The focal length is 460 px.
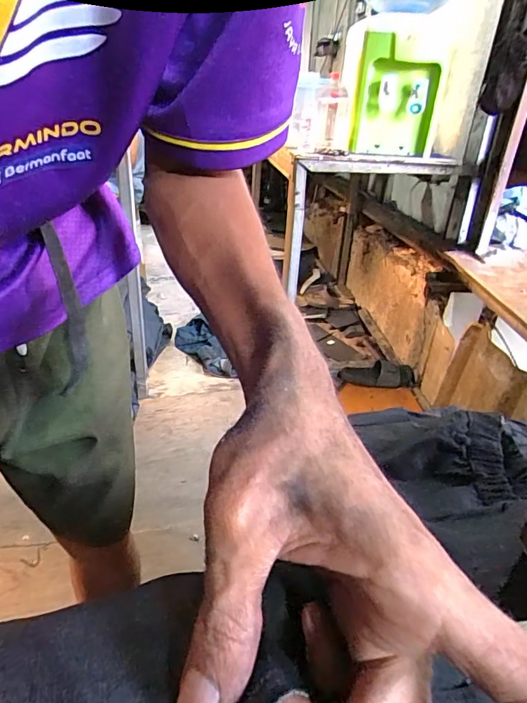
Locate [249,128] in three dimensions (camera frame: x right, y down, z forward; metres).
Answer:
(-0.009, -0.148, 0.304)

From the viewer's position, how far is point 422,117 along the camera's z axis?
160.2 centimetres

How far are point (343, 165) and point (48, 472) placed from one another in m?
1.356

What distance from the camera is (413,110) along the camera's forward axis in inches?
61.61

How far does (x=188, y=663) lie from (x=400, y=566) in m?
0.079

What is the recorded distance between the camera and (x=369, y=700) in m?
0.127

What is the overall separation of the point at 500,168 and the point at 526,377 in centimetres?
80.4

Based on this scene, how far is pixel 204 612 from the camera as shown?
0.487 ft

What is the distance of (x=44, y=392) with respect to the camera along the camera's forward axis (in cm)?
52.0

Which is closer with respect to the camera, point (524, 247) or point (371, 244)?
point (524, 247)

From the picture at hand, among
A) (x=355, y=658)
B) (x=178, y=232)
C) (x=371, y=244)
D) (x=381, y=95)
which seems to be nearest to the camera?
(x=355, y=658)

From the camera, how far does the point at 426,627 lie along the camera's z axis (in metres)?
0.122

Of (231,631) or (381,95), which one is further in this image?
(381,95)

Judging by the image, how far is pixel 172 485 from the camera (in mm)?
1437

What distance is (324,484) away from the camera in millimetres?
146

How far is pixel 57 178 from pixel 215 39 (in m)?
0.129

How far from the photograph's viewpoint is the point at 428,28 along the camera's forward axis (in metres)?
1.675

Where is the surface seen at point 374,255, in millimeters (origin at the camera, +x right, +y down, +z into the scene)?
(594, -513, 2438)

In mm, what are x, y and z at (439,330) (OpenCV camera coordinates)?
(667, -80, 1725)

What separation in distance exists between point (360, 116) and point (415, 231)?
2.468 feet

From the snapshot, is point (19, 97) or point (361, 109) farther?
point (361, 109)

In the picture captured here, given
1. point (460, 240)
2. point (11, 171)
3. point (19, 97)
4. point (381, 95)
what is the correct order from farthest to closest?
point (460, 240) > point (381, 95) > point (11, 171) > point (19, 97)

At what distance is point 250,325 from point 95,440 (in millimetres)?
407
